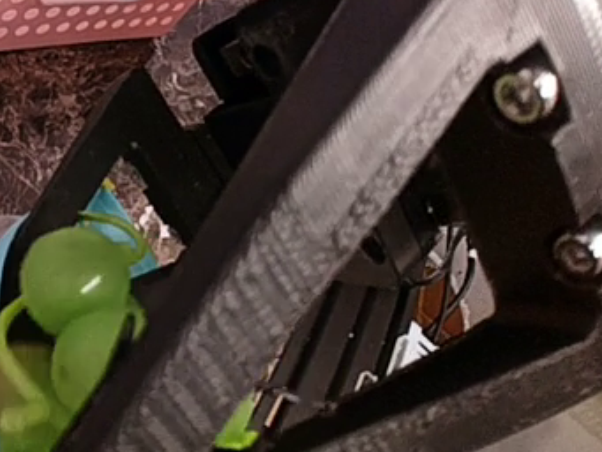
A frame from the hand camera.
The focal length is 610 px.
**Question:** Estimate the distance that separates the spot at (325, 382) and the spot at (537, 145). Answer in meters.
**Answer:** ~0.327 m

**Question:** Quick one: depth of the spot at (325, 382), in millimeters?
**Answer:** The depth is 374 mm.

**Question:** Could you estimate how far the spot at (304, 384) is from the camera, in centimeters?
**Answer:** That's 36.2 cm.

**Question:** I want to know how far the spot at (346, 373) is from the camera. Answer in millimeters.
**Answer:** 389 mm or so.

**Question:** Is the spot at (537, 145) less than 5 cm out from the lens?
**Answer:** No.

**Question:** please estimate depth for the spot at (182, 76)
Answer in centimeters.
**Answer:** 41.9 cm, roughly.

